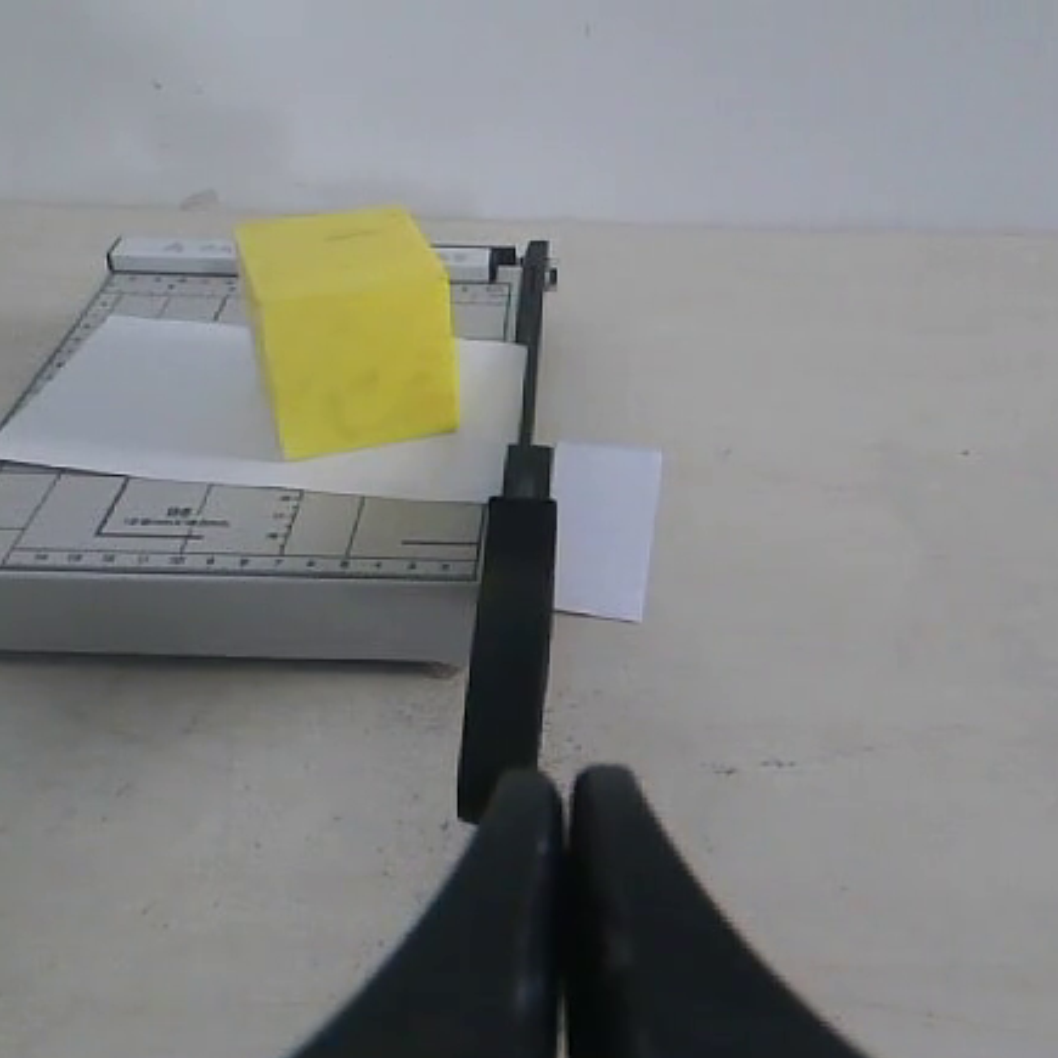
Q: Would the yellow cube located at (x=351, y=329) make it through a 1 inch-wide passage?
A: nope
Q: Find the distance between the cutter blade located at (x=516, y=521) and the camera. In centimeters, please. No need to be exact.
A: 33 centimeters
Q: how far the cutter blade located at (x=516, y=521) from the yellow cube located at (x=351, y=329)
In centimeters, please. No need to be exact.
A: 10 centimeters
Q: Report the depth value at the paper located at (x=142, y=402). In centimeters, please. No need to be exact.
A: 43 centimeters
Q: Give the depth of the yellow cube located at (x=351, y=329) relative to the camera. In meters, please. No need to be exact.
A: 0.38 meters
